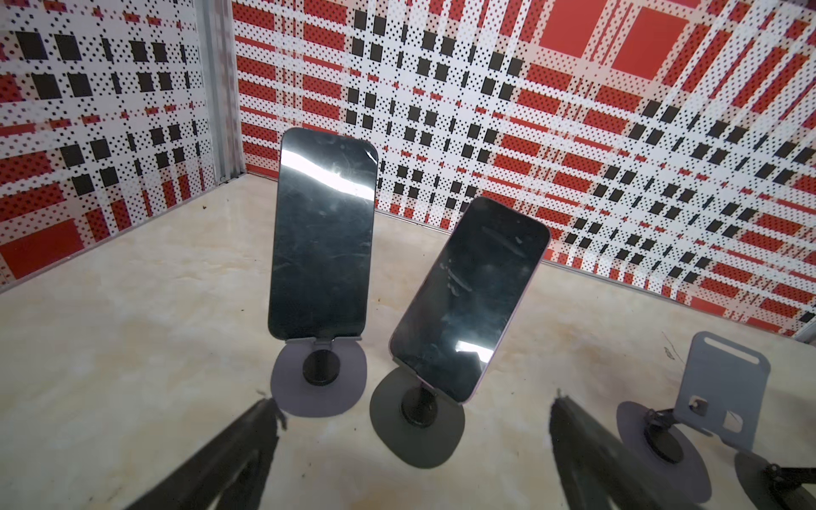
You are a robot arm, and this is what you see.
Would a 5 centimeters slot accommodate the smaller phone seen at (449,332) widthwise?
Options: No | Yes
No
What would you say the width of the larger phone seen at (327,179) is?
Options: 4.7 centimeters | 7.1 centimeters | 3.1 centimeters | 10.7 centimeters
7.1 centimeters
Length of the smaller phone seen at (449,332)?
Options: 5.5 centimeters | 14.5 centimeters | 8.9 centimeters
14.5 centimeters
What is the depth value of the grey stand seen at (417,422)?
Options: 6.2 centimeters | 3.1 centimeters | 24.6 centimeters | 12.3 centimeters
24.6 centimeters
